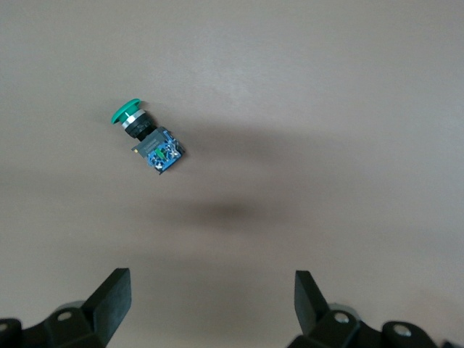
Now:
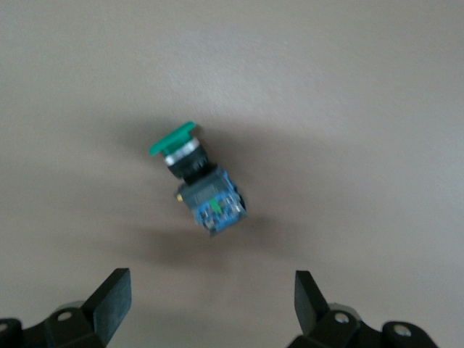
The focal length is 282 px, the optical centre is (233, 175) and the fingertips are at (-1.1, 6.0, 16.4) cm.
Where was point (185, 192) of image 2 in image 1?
[138, 146]
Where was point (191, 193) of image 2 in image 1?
[142, 146]
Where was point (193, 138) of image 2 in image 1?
[140, 109]
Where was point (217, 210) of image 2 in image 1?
[161, 156]
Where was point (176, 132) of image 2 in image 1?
[126, 104]
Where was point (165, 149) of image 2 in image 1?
[120, 117]
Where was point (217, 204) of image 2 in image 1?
[160, 152]
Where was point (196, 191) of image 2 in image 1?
[145, 144]
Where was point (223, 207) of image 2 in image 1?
[165, 153]
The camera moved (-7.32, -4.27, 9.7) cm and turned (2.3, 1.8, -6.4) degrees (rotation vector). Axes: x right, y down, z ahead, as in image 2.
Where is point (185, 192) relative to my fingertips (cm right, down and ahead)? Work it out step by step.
Match in image 1: (138, 146)
Lens distortion: small
Corrected for the turn = (138, 146) rotated by (-2.3, -1.8, 6.4) degrees = (132, 146)
Shift in x = 132 - 185 = -53 px
Pixels from centre = 132 - 233 = -101 px
Depth = (focal length · move right - pixels from centre · move ahead) / shift = (282 · (-7.32) - (-101) · 9.7) / (-53) = (-2064.24 - (-979.7)) / (-53) = -1084.54 / (-53) = 20.5 cm
Right of the camera = (x - centre x) · depth / focal length = (185 - 233) · 20.5 / 282 = -3.5 cm
Down from the camera = (y - centre y) · depth / focal length = (192 - 175) · 20.5 / 282 = 1.2 cm
From the fingertips = (right, down, depth) - fingertips = (-3.5, 1.2, 20.5) - (-1.1, 6.0, 16.4) = (-2.4, -4.8, 4.1) cm
Between the fingers? no
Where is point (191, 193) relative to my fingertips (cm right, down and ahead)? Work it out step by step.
Match in image 1: (142, 146)
Lens distortion: small
Corrected for the turn = (142, 146) rotated by (-2.3, -1.8, 6.4) degrees = (136, 147)
Shift in x = 136 - 191 = -55 px
Pixels from centre = 136 - 233 = -97 px
Depth = (focal length · move right - pixels from centre · move ahead) / shift = (282 · (-7.32) - (-97) · 9.7) / (-55) = (-2064.24 - (-940.9)) / (-55) = -1123.34 / (-55) = 20.4 cm
Right of the camera = (x - centre x) · depth / focal length = (191 - 233) · 20.4 / 282 = -3.0 cm
Down from the camera = (y - centre y) · depth / focal length = (193 - 175) · 20.4 / 282 = 1.3 cm
From the fingertips = (right, down, depth) - fingertips = (-3.0, 1.3, 20.4) - (-1.1, 6.0, 16.4) = (-1.9, -4.7, 4.0) cm
Between the fingers? no
